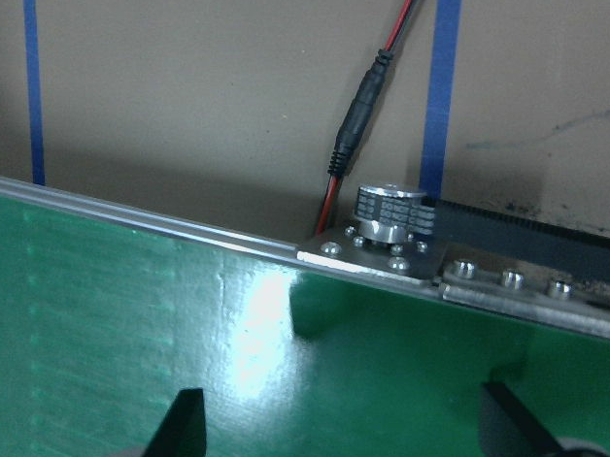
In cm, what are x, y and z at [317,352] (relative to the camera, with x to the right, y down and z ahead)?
(0.4, 4.5, 16.3)

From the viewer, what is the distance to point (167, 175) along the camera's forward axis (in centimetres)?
25.4

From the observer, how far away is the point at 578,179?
18.5 cm

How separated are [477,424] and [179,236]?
0.126 meters

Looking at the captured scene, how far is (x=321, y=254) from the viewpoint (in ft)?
0.523

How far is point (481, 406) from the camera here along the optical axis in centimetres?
14.3

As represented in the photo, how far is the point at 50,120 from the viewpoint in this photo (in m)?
0.277

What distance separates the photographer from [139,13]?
243 mm

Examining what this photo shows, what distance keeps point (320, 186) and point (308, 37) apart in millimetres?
71

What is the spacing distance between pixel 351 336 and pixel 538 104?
0.124 meters

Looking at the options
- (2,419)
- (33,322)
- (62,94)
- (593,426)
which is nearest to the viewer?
(593,426)

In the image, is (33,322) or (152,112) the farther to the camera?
(152,112)

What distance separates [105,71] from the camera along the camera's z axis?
257 mm

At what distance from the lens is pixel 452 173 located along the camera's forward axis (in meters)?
0.201

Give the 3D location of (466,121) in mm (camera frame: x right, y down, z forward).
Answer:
(71, -47, 196)

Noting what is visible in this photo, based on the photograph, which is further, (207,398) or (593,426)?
(207,398)

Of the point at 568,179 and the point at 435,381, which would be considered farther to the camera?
the point at 568,179

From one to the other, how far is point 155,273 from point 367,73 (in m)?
0.126

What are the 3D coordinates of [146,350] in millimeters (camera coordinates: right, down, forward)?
(-68, 52, 192)

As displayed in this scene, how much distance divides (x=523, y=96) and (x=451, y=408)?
12.9cm

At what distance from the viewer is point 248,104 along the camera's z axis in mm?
230

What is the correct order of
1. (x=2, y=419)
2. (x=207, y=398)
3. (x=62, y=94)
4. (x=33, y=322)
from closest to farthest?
(x=207, y=398) < (x=33, y=322) < (x=2, y=419) < (x=62, y=94)
